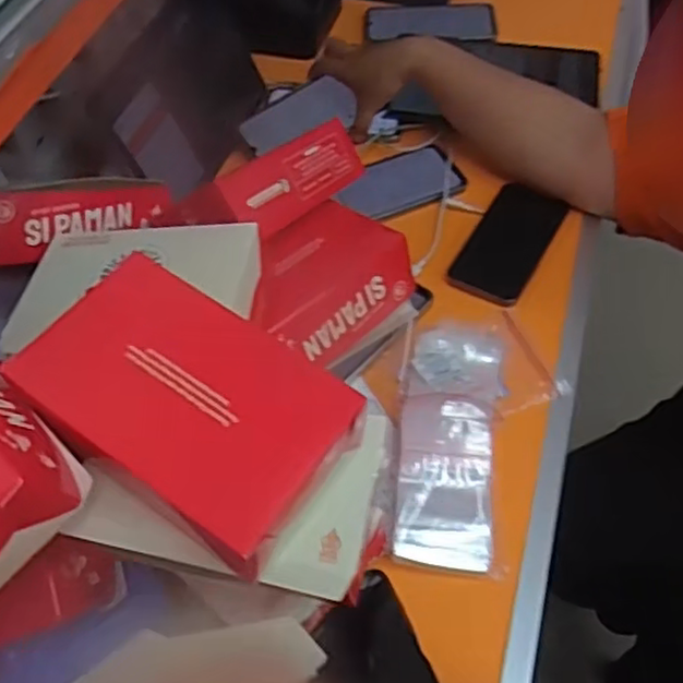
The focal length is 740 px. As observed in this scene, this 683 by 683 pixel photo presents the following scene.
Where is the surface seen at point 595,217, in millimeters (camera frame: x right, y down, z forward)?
(254, -124, 740)

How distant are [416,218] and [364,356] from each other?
0.604ft

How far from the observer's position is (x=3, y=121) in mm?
453

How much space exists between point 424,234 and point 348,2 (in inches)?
16.87

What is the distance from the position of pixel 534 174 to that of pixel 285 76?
329 mm

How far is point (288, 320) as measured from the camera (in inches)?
23.12

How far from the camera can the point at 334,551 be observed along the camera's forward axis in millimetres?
430

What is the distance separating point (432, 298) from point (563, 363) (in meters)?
0.131

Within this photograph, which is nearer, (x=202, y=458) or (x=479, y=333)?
(x=202, y=458)

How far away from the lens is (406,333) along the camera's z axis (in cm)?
65.8

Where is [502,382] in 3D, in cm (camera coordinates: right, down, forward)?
(13.9, 3.5, 63.9)

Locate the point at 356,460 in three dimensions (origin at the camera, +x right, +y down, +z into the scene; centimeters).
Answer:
(0.9, 7.3, 45.1)

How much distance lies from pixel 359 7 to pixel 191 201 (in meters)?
0.505

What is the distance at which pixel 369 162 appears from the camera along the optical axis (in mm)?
791

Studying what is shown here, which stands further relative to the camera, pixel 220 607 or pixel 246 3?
pixel 246 3

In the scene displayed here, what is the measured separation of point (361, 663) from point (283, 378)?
267mm

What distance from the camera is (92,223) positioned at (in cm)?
62.5

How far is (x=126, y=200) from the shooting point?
63.8cm

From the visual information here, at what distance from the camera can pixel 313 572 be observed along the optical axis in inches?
16.63

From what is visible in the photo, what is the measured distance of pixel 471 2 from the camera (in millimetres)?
967

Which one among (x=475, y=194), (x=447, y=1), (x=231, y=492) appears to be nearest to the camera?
(x=231, y=492)

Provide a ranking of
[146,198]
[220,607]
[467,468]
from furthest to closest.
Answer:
[146,198], [467,468], [220,607]

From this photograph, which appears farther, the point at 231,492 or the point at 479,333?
the point at 479,333
